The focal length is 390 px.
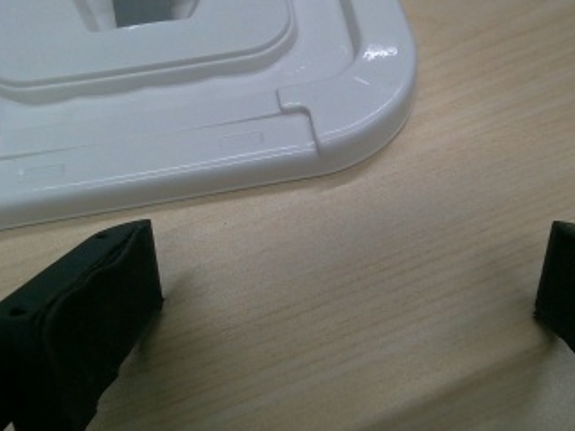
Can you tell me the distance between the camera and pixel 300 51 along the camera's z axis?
127mm

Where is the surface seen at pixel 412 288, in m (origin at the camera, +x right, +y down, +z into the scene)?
(0.032, 0.019, 0.099)

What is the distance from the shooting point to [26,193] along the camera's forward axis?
0.11 m

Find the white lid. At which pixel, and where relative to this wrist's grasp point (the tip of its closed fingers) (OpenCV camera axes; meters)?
(155,99), offset (-0.058, -0.043, 0.011)

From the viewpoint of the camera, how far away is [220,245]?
4.24 inches

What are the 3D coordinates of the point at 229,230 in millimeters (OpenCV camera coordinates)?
(-16, 4, 109)

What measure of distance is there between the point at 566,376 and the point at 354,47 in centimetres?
10.8

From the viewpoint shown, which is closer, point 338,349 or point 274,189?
point 338,349

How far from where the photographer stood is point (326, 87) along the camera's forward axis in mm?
113

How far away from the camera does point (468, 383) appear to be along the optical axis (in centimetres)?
8.8

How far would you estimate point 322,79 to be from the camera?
114 millimetres

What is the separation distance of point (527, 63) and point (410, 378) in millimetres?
113

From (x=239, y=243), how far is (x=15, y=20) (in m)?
0.11

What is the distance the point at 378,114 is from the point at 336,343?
0.206 feet

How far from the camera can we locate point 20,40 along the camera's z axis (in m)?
0.13

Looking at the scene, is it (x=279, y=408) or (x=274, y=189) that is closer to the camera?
(x=279, y=408)

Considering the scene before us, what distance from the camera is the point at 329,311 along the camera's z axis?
98mm

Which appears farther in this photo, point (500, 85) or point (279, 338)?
point (500, 85)
